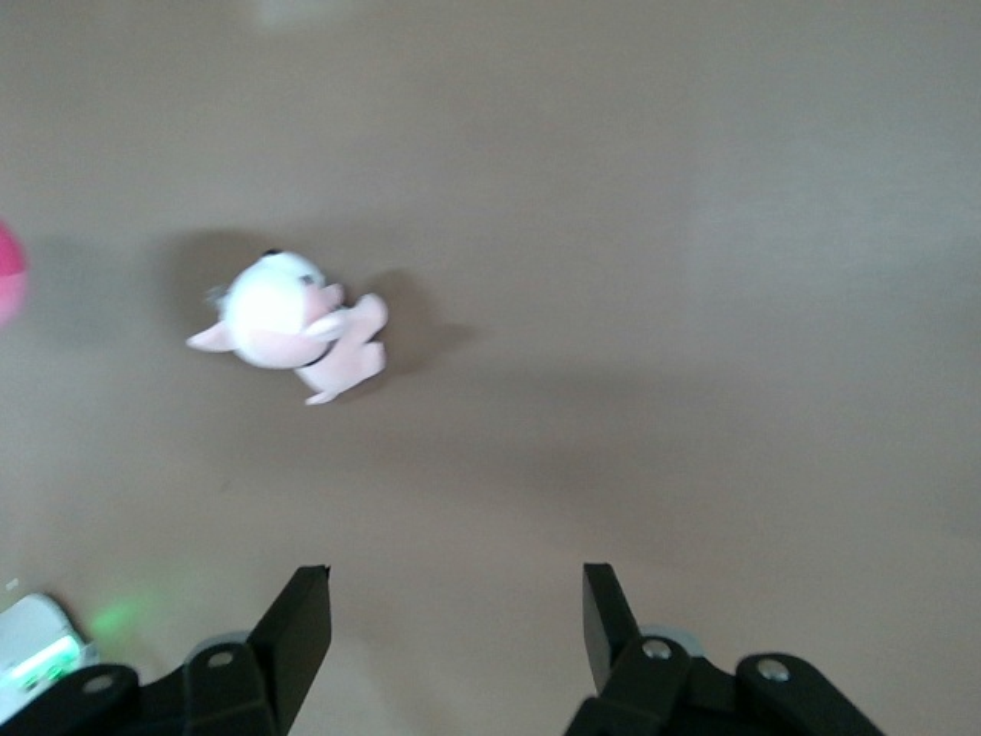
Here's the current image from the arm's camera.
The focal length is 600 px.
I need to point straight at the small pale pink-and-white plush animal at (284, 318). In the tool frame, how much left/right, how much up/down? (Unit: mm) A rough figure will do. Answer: 181 millimeters left, then 63 millimeters up
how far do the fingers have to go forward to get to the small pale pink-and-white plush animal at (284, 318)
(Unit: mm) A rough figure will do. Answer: 399 millimeters
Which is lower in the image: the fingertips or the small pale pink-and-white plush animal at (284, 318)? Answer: the fingertips
